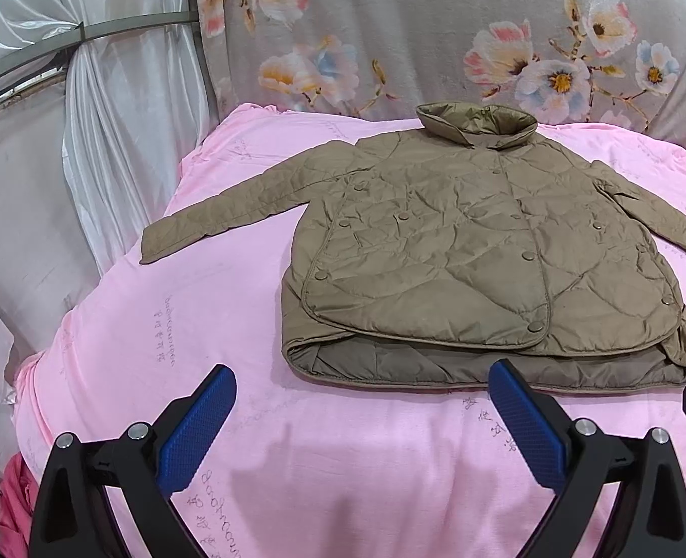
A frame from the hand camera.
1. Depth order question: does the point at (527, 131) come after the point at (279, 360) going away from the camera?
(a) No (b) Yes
(b) Yes
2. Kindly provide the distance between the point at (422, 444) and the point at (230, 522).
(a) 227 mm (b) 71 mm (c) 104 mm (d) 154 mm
(d) 154 mm
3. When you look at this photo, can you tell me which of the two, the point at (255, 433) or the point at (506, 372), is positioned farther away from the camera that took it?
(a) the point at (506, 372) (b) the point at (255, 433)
(b) the point at (255, 433)
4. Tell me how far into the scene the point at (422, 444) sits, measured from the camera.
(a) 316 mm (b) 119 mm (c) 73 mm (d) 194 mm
(d) 194 mm
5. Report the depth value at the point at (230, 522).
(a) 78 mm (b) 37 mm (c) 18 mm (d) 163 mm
(d) 163 mm
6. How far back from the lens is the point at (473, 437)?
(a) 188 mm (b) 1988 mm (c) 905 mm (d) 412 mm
(a) 188 mm
